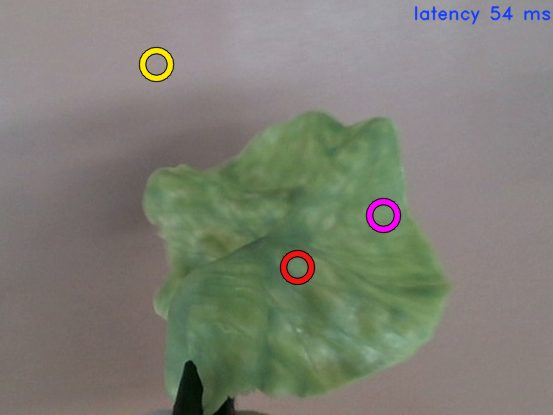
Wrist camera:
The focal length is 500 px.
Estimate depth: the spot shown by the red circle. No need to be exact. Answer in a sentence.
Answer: I'd estimate 6 in.
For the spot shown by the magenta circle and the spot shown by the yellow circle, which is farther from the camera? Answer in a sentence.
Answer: The spot shown by the yellow circle lies farther out.
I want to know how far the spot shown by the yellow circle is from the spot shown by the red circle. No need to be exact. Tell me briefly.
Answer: ~13 in
